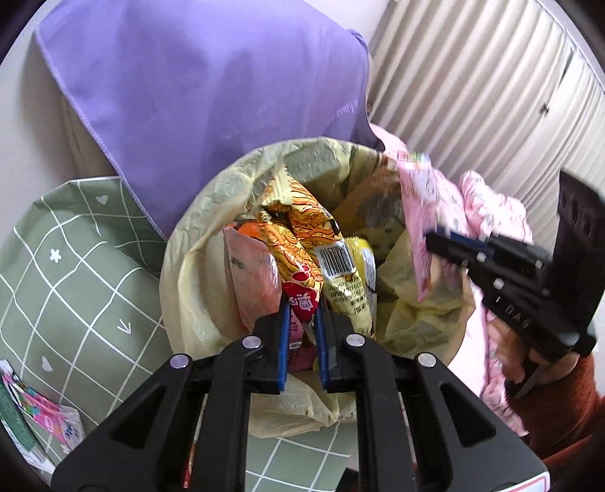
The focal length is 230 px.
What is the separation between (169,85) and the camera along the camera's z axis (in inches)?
5.14

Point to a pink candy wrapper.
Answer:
[416,212]

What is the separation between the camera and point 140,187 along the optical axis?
160 millimetres

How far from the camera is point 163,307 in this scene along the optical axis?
12.4 cm

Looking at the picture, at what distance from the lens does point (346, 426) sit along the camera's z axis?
0.602 feet

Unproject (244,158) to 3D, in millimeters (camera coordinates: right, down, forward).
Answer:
(-42, -64, 164)

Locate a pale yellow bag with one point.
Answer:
(196, 265)

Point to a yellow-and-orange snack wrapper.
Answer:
[306, 242]

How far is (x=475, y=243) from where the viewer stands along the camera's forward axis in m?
0.145

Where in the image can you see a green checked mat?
(75,265)

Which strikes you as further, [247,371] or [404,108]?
[404,108]

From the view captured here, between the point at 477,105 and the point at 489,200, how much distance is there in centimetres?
86.2

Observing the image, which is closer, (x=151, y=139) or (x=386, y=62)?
(x=151, y=139)

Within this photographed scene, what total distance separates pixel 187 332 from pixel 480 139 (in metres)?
2.213

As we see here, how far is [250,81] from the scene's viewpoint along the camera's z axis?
0.584 feet

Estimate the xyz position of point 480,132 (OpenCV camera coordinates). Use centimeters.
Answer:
(148.8, -91.8, 133.2)

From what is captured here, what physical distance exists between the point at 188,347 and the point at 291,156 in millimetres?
161

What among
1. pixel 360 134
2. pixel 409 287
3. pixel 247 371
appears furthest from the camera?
pixel 360 134

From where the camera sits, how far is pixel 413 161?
152 millimetres

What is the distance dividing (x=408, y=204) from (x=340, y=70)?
1.415 ft

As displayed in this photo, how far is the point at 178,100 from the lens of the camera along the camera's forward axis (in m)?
0.141
